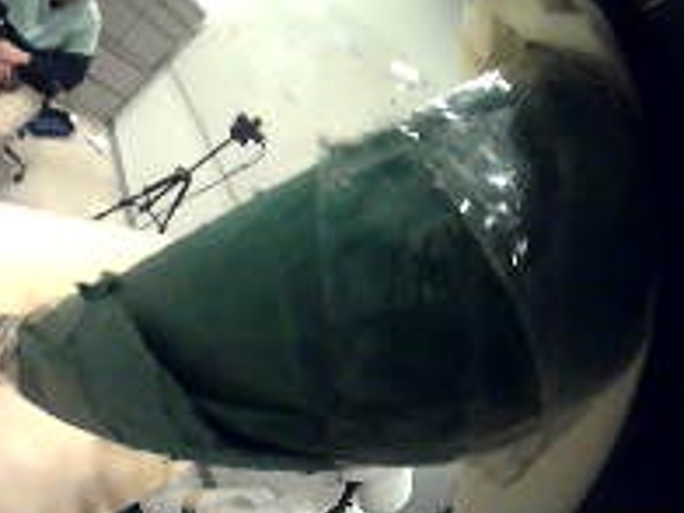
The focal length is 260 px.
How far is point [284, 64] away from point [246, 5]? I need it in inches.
About 32.0 inches, straight-line.
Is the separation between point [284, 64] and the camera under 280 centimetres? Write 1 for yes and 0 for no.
1
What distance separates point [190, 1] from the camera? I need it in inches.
I'd estimate 48.3 inches.
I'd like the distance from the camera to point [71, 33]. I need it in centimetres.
Looks like 40.3 centimetres.
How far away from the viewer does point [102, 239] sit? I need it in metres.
I'd say 0.520 metres.
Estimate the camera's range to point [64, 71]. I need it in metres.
The depth is 0.477 metres.
